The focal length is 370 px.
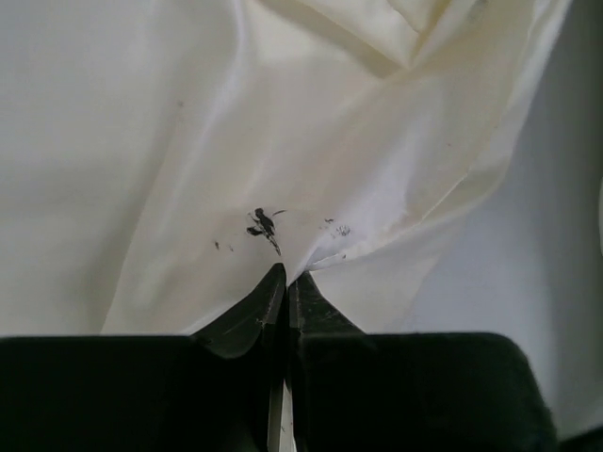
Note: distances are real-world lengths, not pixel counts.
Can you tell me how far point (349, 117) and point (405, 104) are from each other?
33 mm

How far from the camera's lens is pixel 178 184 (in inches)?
7.81

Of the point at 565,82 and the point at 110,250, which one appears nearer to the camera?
the point at 110,250

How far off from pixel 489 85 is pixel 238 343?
0.222 m

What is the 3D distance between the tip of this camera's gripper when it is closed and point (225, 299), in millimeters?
66

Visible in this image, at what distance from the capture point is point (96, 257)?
20.4cm

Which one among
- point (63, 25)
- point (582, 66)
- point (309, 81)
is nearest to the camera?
point (63, 25)

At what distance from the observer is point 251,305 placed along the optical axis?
99mm

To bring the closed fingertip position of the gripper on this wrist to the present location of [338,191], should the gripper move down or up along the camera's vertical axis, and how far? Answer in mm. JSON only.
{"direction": "up", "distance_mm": 38}

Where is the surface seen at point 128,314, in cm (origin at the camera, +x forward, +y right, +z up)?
(21.0, -10.1, -4.8)

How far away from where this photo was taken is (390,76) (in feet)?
0.695

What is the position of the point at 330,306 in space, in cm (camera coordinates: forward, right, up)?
(9.9, 0.7, -2.0)

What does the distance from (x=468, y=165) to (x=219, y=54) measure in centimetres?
15.9

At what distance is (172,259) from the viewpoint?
206mm

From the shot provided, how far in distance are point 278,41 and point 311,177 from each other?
0.075 m

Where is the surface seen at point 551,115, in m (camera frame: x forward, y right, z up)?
(0.264, 0.179, 0.084)

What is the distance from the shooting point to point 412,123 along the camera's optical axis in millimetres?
208

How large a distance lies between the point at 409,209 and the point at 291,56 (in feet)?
0.362

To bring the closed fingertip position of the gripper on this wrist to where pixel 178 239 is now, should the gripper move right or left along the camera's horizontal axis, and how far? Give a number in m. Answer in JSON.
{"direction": "left", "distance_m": 0.064}

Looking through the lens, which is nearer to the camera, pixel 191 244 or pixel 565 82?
pixel 191 244

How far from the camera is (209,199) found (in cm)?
20.3

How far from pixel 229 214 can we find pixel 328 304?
0.117 metres

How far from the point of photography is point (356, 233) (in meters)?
0.202

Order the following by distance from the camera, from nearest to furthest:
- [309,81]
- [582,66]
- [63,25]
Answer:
[63,25], [309,81], [582,66]

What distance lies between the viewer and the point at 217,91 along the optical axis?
0.632 feet

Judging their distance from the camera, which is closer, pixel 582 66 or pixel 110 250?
pixel 110 250

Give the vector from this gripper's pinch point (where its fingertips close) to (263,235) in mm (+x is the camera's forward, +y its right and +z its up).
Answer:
(46, -16, 14)
